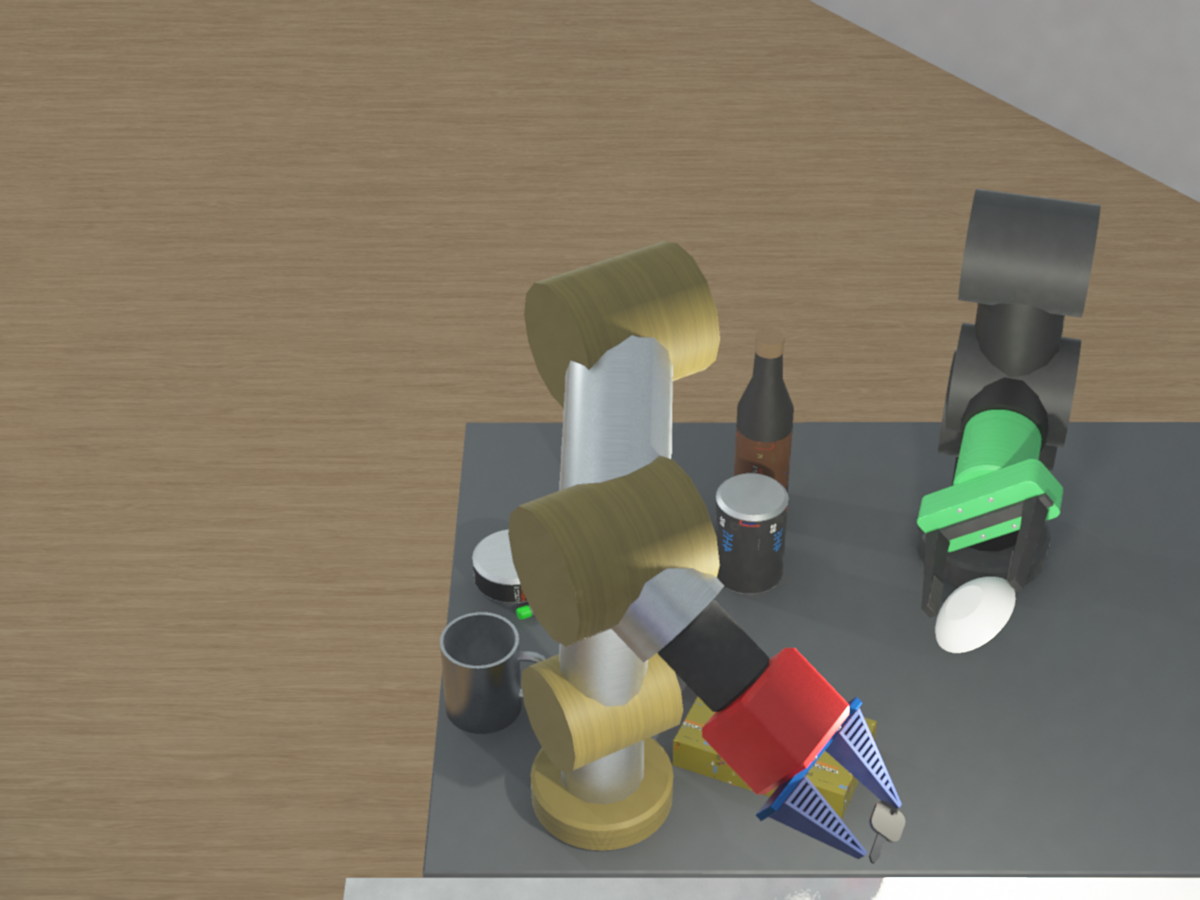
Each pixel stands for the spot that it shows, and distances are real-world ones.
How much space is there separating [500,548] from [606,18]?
128.09 inches

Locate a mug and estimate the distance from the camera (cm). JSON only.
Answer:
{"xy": [485, 686], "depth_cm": 180.9}

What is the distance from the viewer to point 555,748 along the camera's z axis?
1.688m

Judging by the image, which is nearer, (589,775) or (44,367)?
(589,775)

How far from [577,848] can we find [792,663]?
0.517 metres

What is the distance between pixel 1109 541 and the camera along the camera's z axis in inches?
81.13

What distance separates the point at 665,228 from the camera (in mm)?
4222

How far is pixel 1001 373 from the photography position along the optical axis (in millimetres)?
1819

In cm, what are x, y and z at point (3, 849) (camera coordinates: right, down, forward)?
(-90.2, 60.4, 288.8)

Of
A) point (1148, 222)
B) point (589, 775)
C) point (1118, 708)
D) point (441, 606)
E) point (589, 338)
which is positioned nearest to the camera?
point (589, 338)

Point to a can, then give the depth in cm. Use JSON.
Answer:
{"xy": [751, 532], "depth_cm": 194.0}

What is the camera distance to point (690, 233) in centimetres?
420.5

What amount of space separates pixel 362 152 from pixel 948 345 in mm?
1486

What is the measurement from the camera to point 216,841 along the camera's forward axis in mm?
2897

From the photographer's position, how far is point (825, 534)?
6.799 ft

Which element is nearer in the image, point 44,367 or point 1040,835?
point 1040,835

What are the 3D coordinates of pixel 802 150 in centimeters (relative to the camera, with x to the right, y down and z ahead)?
(47.5, -70.3, 448.0)

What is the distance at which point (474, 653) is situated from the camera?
188.1cm

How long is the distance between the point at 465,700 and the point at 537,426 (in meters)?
0.482
